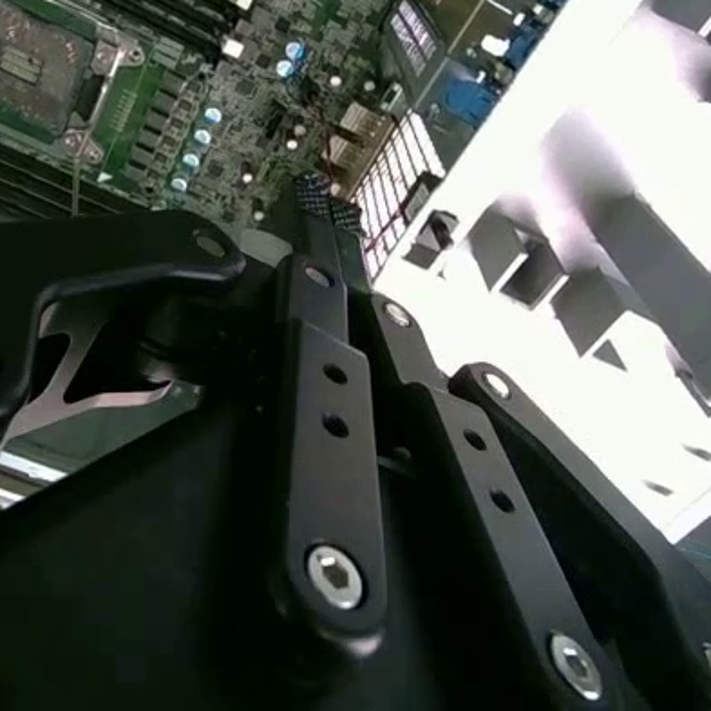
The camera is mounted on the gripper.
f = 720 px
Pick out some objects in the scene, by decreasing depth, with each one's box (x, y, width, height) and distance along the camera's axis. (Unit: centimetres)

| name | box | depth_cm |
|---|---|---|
| blue cable connector | [443, 80, 56, 48] | 21.7 |
| blue cable connector | [503, 20, 42, 51] | 21.6 |

